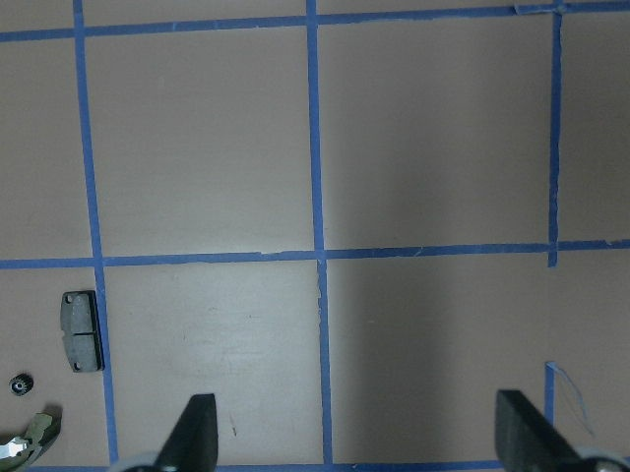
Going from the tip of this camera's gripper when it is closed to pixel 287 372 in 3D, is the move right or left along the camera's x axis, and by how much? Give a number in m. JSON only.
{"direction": "left", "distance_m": 0.045}

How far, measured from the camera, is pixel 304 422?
0.501 metres

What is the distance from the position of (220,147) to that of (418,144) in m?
0.205

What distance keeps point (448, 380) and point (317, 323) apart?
15.4 centimetres

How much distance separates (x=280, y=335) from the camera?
0.492 meters

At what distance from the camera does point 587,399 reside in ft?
1.604

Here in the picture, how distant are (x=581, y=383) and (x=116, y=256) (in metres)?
0.516

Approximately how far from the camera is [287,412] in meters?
0.501

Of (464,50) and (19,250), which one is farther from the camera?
(19,250)

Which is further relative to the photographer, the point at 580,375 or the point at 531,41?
the point at 580,375

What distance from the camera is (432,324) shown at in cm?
48.6

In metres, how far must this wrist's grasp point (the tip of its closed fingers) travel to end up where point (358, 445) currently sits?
0.384

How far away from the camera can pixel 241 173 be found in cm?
47.6

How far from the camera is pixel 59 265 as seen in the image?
49.1 cm

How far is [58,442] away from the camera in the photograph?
512mm

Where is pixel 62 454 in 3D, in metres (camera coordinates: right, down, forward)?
(-0.288, 0.245, 0.513)

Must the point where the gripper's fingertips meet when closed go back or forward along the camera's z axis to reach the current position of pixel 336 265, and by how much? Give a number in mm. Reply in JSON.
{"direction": "forward", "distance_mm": 323}

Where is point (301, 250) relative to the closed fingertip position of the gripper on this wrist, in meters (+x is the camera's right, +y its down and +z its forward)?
(-0.029, -0.044, 0.322)

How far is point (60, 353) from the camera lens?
50.1 cm

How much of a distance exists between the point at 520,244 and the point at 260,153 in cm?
28.6

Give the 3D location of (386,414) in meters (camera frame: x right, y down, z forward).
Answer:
(0.075, 0.193, 0.497)

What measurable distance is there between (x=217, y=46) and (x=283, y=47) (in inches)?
2.68

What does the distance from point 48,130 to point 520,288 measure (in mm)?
522

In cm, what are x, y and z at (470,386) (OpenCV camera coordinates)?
(16.4, 16.1, 49.1)
